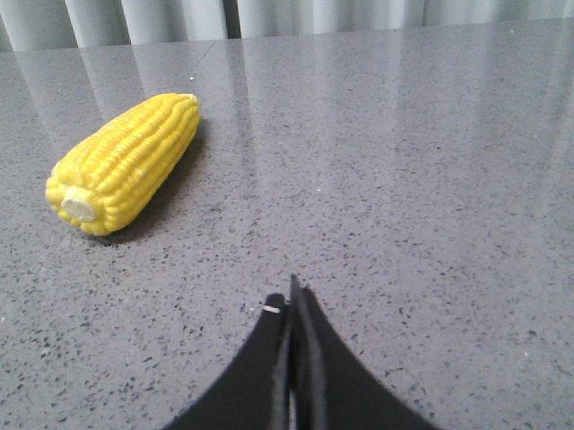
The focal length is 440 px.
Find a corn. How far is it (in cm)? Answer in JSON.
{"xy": [108, 176], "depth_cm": 23.4}
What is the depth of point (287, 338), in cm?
8.9
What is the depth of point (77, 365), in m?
0.18
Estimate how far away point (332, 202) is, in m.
0.27
